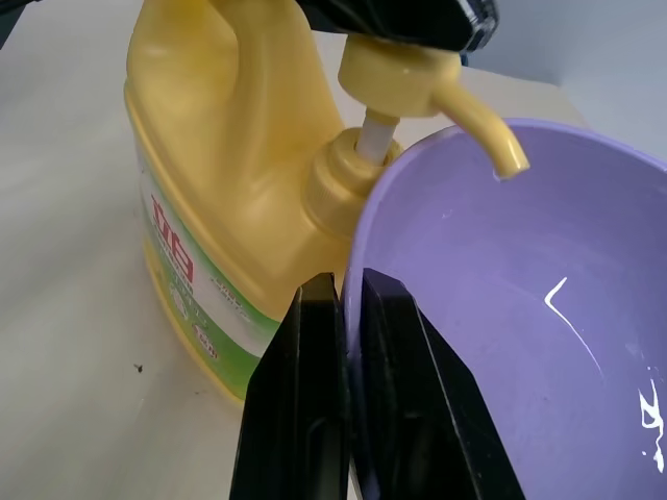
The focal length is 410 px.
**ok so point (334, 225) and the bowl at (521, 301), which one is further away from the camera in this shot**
The bowl at (521, 301)

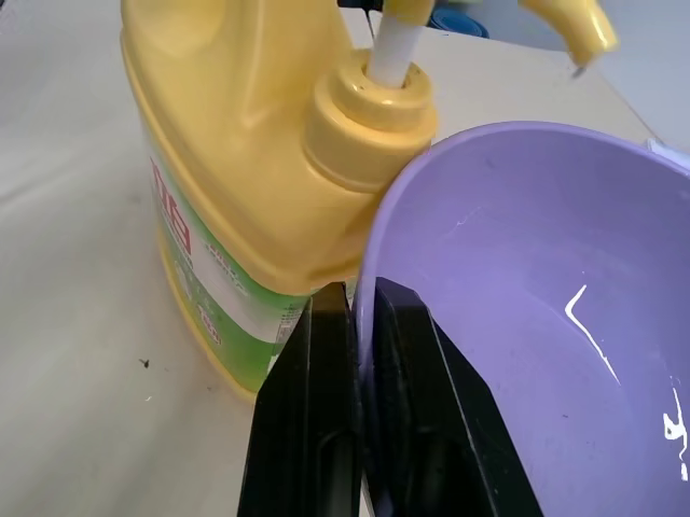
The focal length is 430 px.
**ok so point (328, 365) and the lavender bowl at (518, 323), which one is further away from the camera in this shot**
The lavender bowl at (518, 323)

